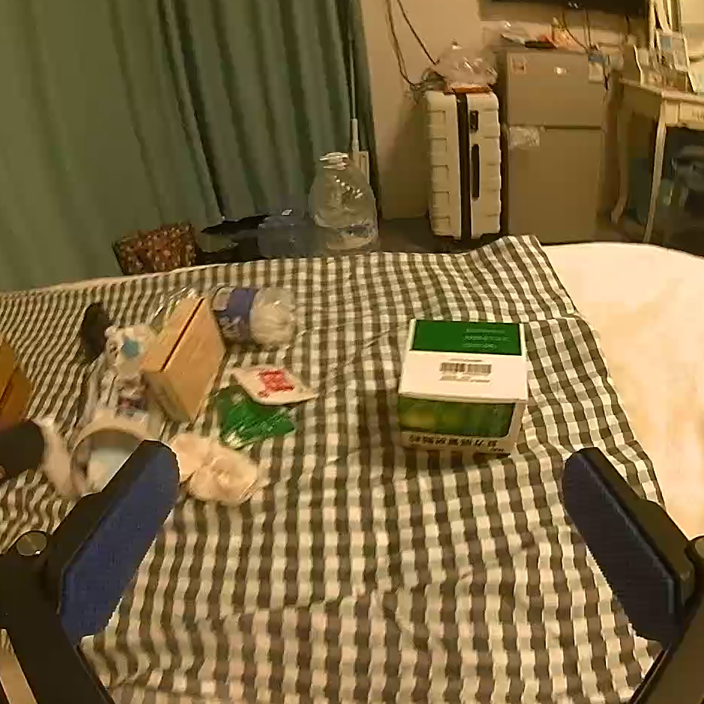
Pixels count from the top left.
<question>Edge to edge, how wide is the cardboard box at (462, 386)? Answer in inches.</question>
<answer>3.4 in</answer>
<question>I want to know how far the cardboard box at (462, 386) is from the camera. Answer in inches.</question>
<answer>12.1 in</answer>
